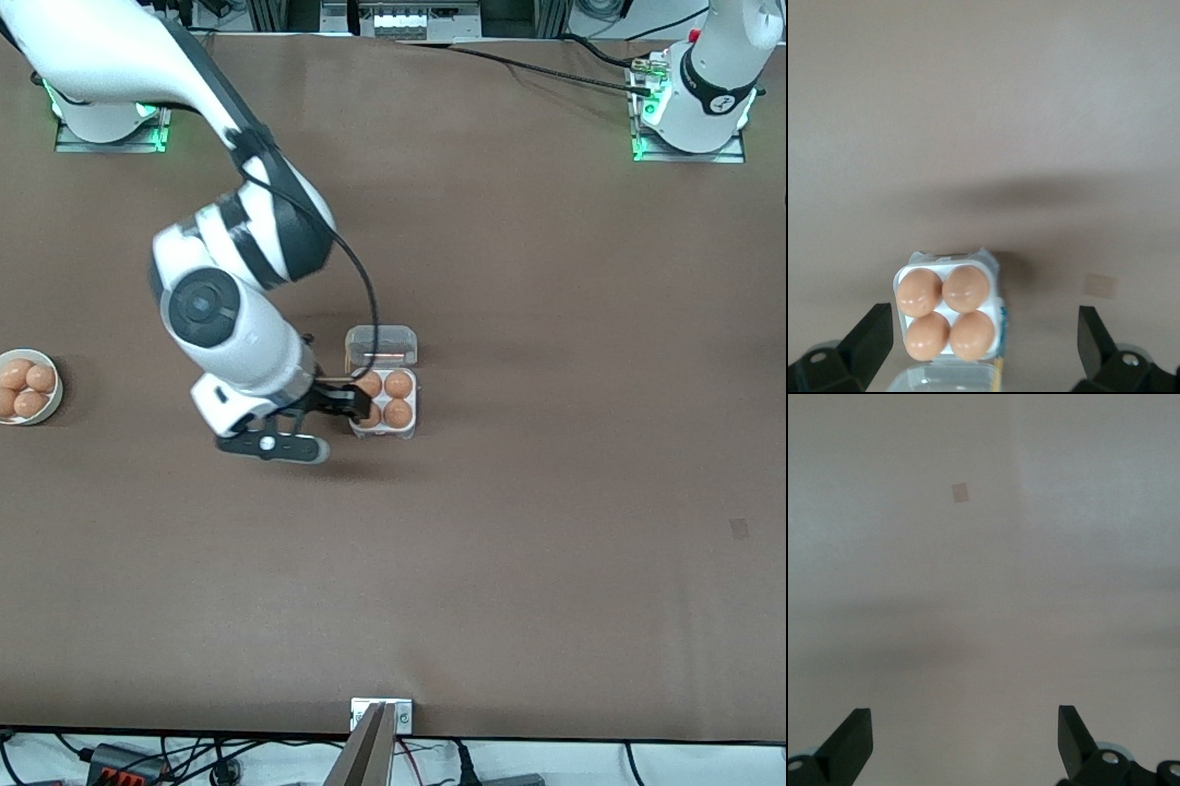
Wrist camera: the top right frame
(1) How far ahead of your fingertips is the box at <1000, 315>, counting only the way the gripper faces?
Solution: Roughly 12.6 cm.
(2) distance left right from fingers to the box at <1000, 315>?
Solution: 0.4 cm to the right.
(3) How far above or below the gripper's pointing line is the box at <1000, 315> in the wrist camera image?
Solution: 6.7 cm down.
